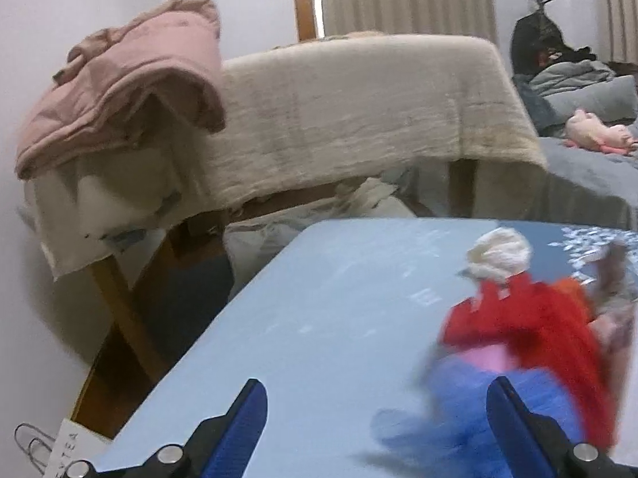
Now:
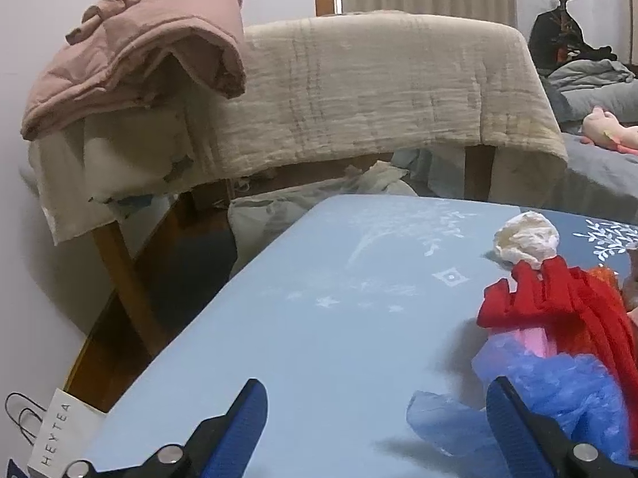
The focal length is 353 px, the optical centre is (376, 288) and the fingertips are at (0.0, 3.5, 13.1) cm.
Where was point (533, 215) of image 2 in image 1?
[503, 231]
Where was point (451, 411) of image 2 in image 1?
[418, 425]
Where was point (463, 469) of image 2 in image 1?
out of view
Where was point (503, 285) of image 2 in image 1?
[467, 305]
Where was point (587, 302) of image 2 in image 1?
[547, 316]
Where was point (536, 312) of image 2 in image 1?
[495, 329]
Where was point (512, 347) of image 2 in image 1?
[469, 366]
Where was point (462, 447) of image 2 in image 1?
[426, 458]
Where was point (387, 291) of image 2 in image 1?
[366, 314]
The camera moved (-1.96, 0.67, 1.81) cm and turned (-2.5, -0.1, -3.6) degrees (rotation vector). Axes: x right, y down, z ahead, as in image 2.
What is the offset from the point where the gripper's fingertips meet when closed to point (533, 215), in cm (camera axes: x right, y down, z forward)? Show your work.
Same point in image 1: (503, 231)
Lens distortion: too large to triangulate
Depth by eye ≈ 30.4 cm
Right of the camera ≈ 14.8 cm
Down from the camera ≈ -6.9 cm
From the fingertips = (right, down, depth) - fingertips = (14.8, -6.9, 30.4) - (0.0, 3.5, 13.1) = (14.8, -10.4, 17.3) cm
Is that point where the fingertips would close? no
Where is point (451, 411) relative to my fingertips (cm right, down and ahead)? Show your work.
Same point in image 1: (418, 425)
Lens distortion: too large to triangulate
Depth by eye ≈ 15.0 cm
Right of the camera ≈ 3.4 cm
Down from the camera ≈ 5.6 cm
From the fingertips = (right, down, depth) - fingertips = (3.4, 5.6, 15.0) - (0.0, 3.5, 13.1) = (3.4, 2.1, 1.9) cm
Is that point where the fingertips would close? no
